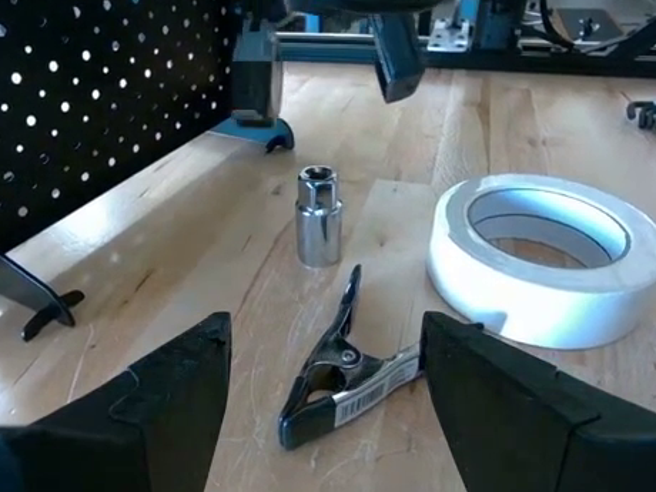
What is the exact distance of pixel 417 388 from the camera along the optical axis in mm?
213

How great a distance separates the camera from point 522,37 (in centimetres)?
61.8

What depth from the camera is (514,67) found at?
1.985 feet

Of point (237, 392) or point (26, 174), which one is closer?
point (237, 392)

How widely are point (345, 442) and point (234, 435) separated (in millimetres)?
47

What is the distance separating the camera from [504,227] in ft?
0.991

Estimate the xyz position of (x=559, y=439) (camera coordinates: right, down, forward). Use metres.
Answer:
(0.030, 0.026, 0.063)

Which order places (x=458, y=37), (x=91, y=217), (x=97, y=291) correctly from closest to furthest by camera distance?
(x=97, y=291), (x=91, y=217), (x=458, y=37)

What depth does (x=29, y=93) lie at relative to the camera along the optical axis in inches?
10.29

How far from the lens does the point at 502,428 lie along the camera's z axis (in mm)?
75

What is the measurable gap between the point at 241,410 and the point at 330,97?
0.419 m

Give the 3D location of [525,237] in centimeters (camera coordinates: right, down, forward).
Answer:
(12.5, -0.5, 30.6)

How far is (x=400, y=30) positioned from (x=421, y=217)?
12.6 centimetres

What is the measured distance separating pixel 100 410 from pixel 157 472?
0.011 meters

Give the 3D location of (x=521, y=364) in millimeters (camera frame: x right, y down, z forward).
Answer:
(32, 20, 79)

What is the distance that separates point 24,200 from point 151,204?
0.090 meters

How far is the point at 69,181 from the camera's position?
0.302 metres

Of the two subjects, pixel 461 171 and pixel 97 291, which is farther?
pixel 461 171

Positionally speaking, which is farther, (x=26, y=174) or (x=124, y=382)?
(x=26, y=174)

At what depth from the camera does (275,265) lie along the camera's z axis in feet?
0.938

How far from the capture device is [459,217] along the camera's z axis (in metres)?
0.261

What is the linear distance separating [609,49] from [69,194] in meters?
0.619

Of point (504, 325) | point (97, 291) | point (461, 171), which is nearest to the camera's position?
point (504, 325)
